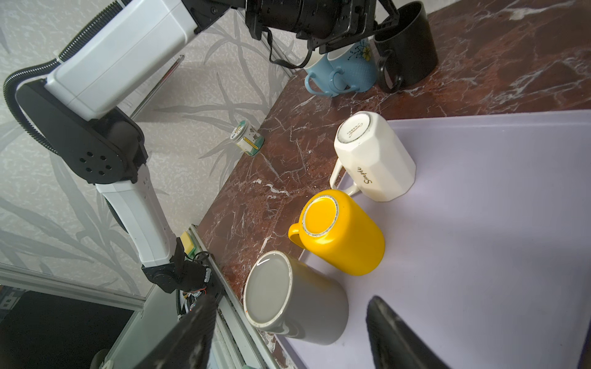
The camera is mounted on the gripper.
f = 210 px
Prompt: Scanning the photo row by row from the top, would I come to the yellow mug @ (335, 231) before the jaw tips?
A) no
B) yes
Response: B

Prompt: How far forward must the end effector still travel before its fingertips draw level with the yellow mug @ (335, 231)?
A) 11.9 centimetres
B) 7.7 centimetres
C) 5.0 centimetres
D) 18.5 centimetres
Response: A

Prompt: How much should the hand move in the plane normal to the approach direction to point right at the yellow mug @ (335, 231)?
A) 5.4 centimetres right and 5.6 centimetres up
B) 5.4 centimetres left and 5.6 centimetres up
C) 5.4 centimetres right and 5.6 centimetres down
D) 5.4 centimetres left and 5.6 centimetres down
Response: C

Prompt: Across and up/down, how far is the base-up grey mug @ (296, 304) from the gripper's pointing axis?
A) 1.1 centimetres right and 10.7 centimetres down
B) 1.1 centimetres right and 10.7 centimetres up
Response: A

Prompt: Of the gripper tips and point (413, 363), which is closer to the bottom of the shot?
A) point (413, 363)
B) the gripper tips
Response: A

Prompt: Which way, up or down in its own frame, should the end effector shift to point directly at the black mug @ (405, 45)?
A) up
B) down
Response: A

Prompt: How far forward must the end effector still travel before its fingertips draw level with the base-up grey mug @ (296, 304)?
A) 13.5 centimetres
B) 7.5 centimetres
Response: B

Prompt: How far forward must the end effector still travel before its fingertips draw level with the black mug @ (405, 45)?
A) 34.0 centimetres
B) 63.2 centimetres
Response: A

